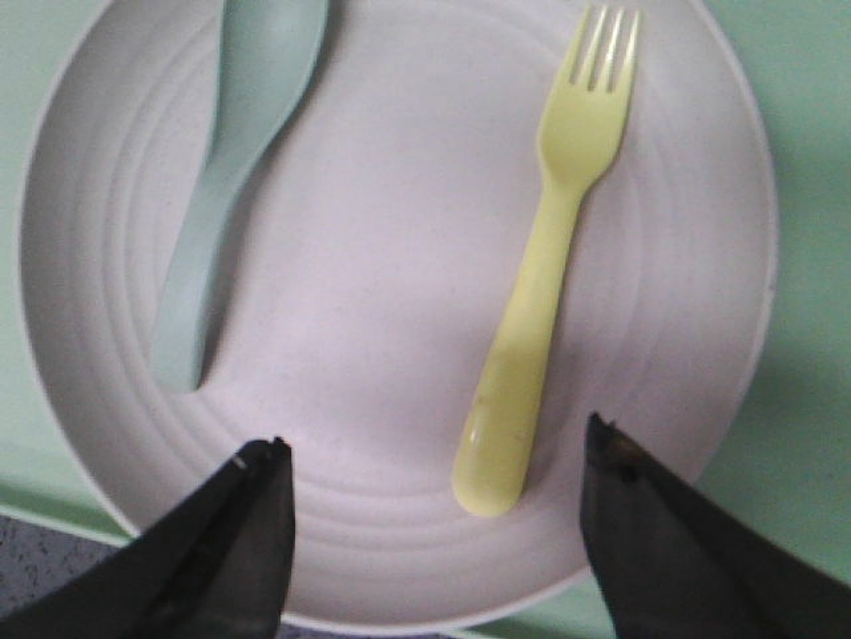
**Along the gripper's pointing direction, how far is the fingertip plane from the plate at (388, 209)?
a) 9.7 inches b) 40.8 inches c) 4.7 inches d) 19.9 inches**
c) 4.7 inches

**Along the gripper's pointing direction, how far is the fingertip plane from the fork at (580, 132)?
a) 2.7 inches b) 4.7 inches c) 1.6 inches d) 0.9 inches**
b) 4.7 inches

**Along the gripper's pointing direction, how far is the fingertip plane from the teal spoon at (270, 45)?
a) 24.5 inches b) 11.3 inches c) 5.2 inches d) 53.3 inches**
c) 5.2 inches

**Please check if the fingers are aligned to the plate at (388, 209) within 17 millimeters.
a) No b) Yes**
a) No

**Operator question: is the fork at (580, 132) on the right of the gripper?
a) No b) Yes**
b) Yes

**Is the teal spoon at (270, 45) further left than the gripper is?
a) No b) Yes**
b) Yes

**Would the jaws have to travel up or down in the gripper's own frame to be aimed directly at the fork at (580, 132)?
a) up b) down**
a) up

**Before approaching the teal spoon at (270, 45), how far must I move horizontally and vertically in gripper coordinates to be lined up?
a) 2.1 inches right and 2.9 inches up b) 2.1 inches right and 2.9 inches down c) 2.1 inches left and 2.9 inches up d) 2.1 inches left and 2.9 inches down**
c) 2.1 inches left and 2.9 inches up

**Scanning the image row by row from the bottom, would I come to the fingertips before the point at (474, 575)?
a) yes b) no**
b) no

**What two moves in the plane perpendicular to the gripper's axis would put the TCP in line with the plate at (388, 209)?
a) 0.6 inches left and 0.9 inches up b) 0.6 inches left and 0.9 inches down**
a) 0.6 inches left and 0.9 inches up

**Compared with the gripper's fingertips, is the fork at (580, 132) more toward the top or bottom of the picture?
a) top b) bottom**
a) top

